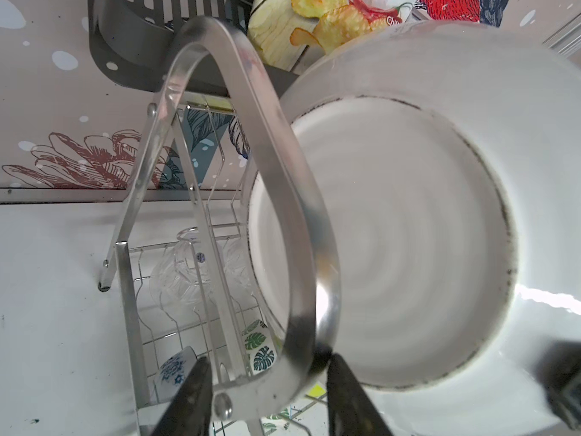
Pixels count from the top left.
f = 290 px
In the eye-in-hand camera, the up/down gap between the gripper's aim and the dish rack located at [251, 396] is 1.9 centimeters down.
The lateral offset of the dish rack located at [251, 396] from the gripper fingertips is 0.5 centimeters left.
